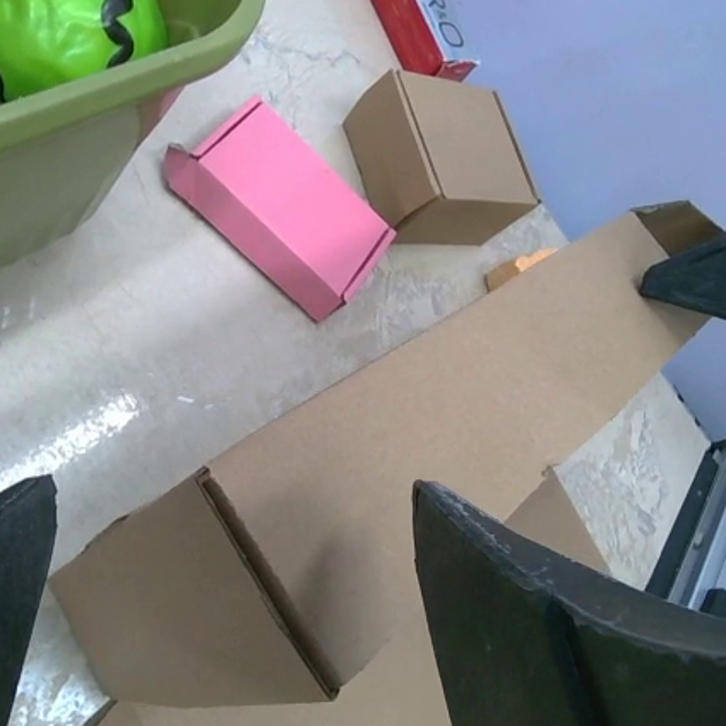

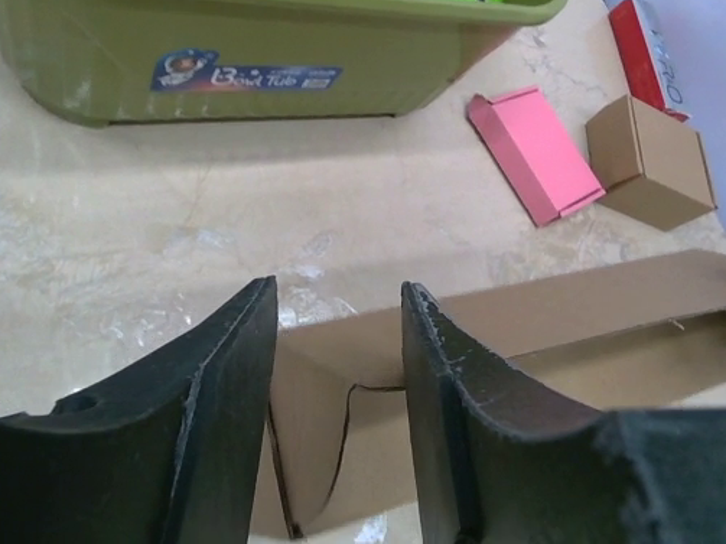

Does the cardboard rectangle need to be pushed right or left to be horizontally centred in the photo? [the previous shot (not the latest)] Right.
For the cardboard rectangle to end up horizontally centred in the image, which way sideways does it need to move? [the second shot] Left.
